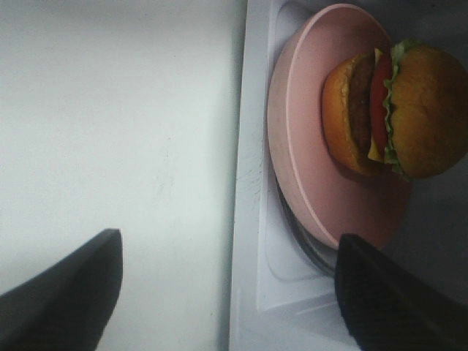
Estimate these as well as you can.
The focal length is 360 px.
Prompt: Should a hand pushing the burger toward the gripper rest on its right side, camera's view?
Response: yes

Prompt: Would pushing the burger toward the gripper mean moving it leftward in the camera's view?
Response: yes

